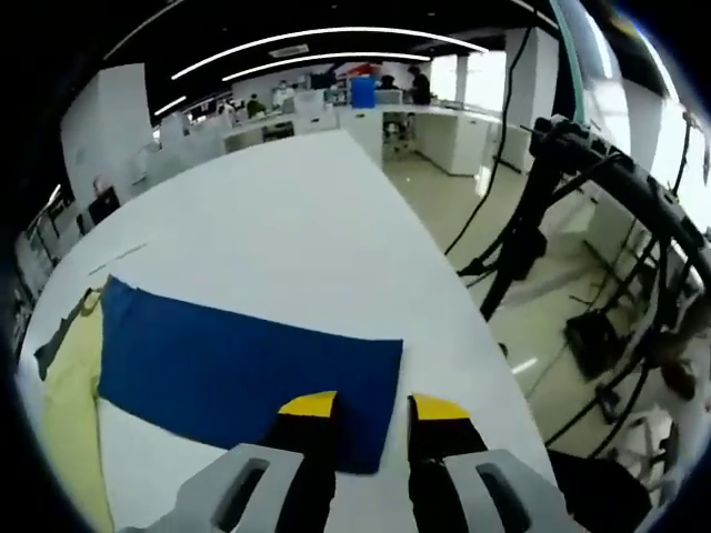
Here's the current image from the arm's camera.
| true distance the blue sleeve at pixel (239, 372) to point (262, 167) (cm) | 47.8 |
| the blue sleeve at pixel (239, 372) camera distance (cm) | 12.9 |
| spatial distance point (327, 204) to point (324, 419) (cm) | 25.2 |
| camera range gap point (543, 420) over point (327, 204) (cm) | 41.7 |
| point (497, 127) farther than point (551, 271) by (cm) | 113.7 |
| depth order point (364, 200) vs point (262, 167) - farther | point (262, 167) |
